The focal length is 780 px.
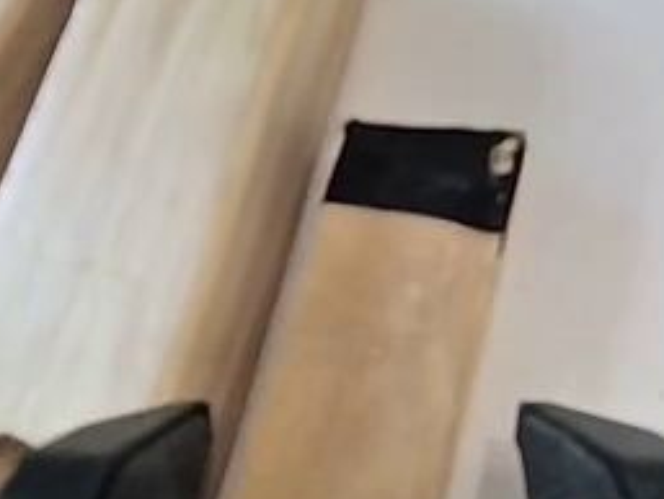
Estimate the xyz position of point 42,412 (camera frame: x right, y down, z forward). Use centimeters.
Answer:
(-3.7, 2.1, 9.8)

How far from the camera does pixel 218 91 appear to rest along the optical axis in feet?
0.393

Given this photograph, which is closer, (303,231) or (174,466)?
(174,466)

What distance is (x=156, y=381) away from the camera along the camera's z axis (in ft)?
0.322

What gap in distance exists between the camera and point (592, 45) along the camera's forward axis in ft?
0.447

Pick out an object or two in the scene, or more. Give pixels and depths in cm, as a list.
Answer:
- crossbar (396, 301): 10.8 cm

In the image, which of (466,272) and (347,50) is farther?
(347,50)

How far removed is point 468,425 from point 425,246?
0.026 meters

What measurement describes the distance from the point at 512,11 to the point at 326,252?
5.9 cm

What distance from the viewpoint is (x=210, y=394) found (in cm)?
10.4

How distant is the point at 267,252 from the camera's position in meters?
0.119

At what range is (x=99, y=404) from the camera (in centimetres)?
9.8

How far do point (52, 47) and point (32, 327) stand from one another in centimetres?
5.5

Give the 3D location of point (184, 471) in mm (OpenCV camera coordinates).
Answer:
(-17, 25, 87)

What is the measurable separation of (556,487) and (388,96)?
8.0 cm

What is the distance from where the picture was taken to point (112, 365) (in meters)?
0.100

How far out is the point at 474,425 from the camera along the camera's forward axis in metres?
0.110
